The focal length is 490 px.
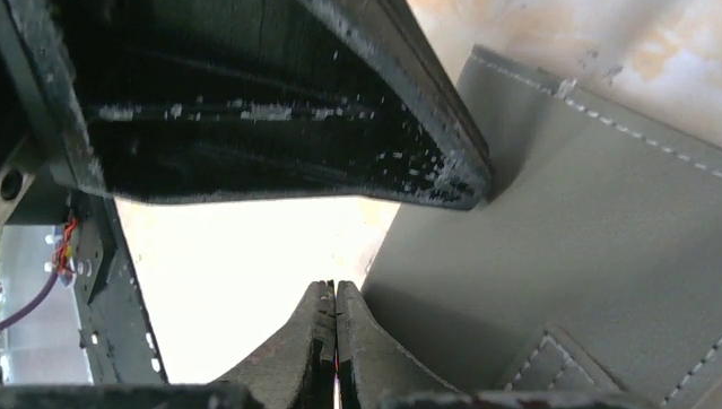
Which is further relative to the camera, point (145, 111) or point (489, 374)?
point (489, 374)

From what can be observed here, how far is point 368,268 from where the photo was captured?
0.160m

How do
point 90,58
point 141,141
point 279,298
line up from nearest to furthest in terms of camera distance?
point 90,58
point 141,141
point 279,298

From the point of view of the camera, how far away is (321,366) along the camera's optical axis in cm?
9.1

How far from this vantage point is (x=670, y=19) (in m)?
0.099

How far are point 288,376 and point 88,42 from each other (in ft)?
0.197

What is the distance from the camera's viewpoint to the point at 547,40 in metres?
0.118

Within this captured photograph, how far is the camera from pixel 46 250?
51.4 centimetres

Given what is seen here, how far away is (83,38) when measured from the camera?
72mm

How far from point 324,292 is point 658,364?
75 mm

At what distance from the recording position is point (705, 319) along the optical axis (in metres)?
0.083

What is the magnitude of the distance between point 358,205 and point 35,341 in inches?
22.52

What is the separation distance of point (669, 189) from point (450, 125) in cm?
4.1

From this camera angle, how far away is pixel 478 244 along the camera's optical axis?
0.117 meters

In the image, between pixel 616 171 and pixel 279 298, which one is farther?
pixel 279 298

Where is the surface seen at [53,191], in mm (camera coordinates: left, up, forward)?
(247, 10, 384)

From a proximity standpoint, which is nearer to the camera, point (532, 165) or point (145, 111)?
point (145, 111)

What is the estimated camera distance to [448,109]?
0.311ft

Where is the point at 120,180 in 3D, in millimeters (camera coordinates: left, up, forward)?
(47, 5, 93)

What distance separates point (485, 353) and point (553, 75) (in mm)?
67

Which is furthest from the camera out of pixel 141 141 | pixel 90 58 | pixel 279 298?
pixel 279 298

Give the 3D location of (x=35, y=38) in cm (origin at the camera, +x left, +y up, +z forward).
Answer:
(4.5, 2.3, 6.6)

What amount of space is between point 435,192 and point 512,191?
1.8cm
